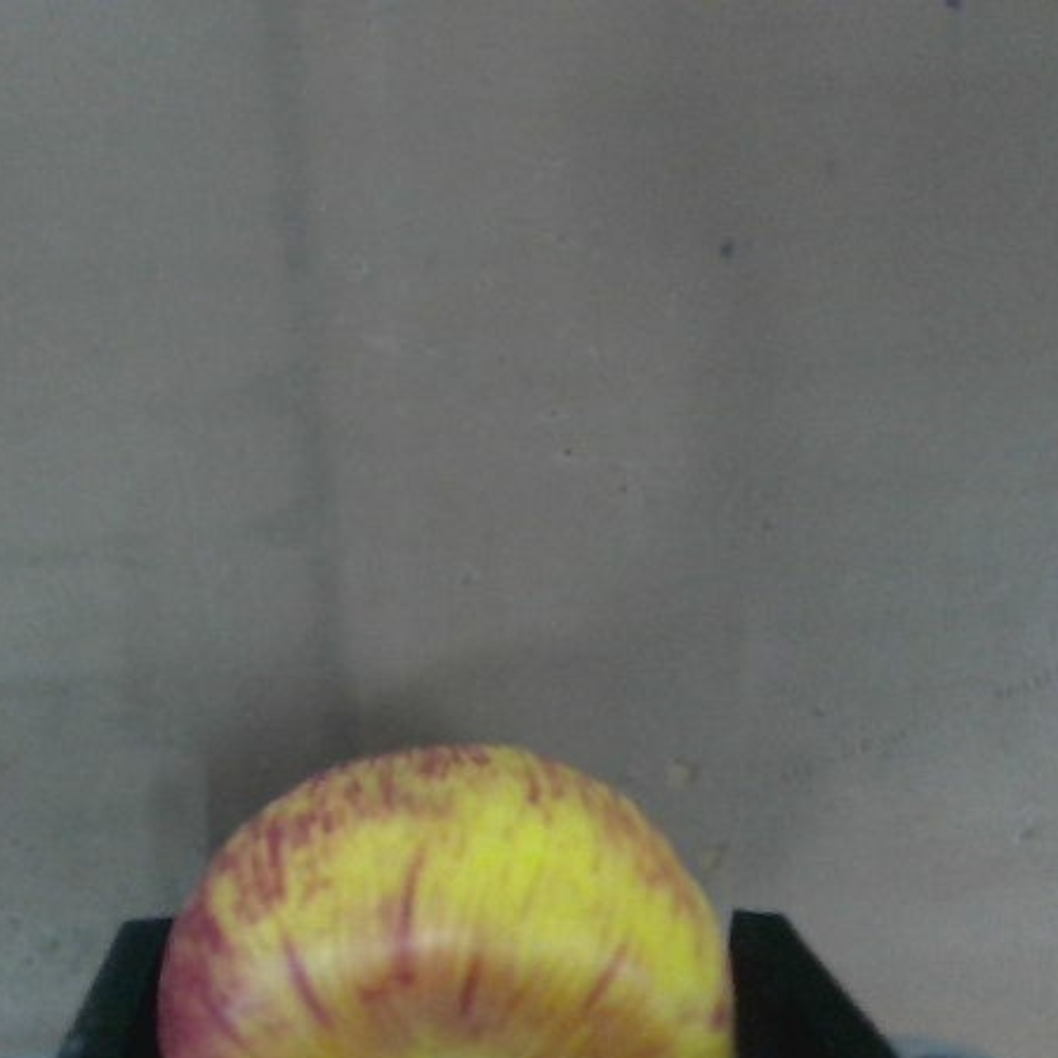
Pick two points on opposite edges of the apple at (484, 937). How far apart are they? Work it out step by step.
Real size ≈ 5.7 cm
Opposite edges: (170, 937), (722, 937)
Apparent size = 722 - 170 = 552 px
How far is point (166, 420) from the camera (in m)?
0.157
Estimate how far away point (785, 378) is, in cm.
16.0
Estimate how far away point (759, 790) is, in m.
0.165
